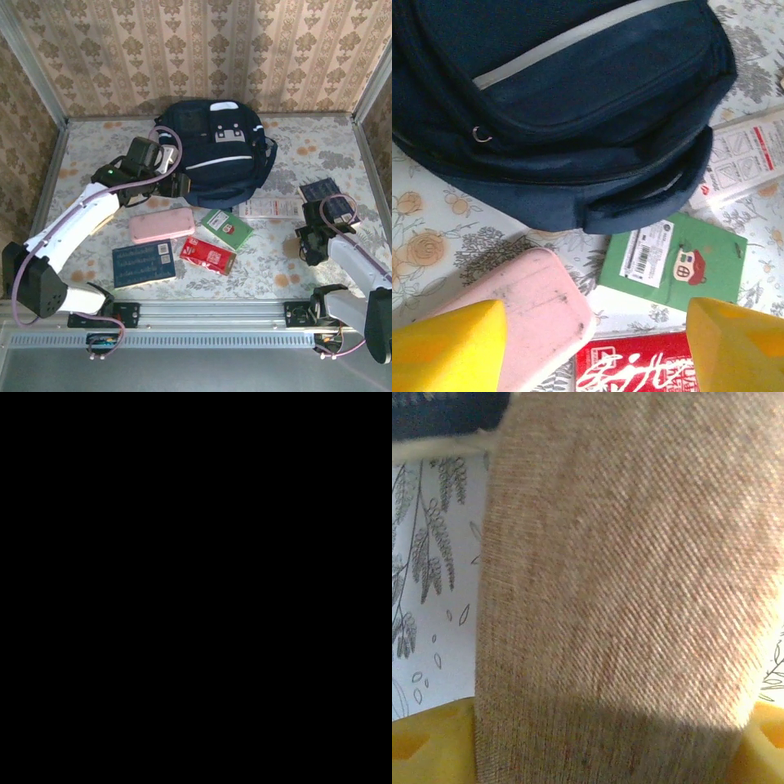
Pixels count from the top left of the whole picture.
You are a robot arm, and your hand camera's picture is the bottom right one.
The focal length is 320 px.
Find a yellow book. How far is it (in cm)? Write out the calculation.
Location: (634, 555)
Endpoints: (481, 588), (781, 588)
Apparent size = 781 - 481 = 300 px
True size ≈ 5.7 cm
Distance = focal length · true size / apparent size = 320 · 5.7 / 300 = 6.1 cm
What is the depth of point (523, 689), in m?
0.065
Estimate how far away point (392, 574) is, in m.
0.113
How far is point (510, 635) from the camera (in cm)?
6.4
